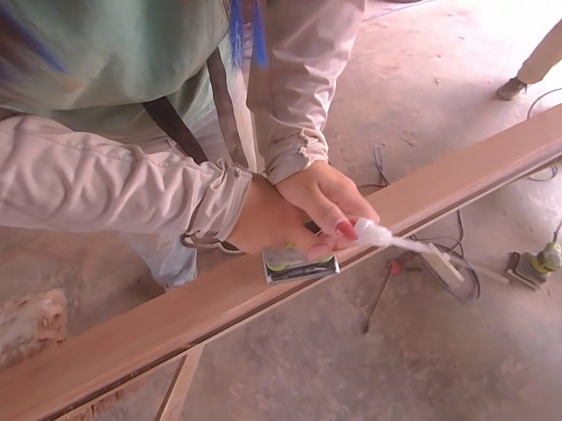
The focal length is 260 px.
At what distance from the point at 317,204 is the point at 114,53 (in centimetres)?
18.2

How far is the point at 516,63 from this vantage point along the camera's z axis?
4.655ft

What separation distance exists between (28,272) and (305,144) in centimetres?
138.5

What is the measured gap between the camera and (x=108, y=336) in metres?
0.362

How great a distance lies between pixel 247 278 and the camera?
40.1 centimetres

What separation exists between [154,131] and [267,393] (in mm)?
855

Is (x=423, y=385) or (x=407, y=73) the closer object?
(x=423, y=385)

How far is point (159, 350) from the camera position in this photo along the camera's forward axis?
364 mm

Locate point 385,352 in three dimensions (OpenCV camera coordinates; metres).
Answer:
(0.355, 0.481, 0.895)

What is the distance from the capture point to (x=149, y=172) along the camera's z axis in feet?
0.709

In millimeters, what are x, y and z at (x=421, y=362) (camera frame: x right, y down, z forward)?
(470, 508, 882)

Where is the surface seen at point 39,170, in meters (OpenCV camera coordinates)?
(-0.169, -0.028, 0.184)

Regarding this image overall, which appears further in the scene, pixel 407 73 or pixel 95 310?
pixel 407 73

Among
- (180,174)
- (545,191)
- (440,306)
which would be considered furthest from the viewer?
(545,191)

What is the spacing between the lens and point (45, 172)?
18.6 cm

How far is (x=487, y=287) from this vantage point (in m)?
1.013

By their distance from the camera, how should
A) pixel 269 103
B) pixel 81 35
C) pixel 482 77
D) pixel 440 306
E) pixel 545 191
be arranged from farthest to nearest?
pixel 482 77 → pixel 545 191 → pixel 440 306 → pixel 269 103 → pixel 81 35

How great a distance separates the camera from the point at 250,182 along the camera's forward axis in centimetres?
25.7

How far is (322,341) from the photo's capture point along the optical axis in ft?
3.046

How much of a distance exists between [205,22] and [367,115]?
1317 millimetres

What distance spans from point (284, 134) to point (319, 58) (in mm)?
73

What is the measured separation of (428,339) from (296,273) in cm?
82.0
